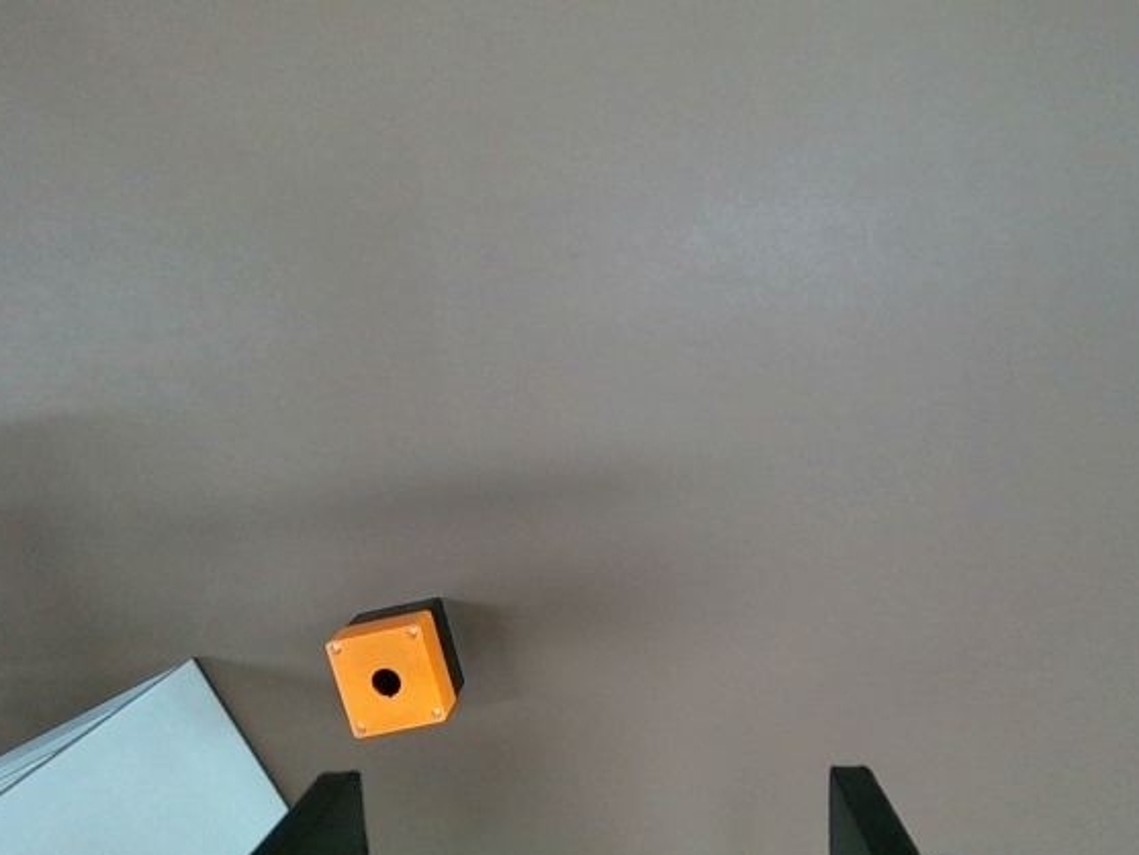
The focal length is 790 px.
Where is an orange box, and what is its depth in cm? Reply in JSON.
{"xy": [395, 665], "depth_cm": 57.5}
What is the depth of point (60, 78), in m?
0.556
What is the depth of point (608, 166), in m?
0.565
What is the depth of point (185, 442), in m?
0.607
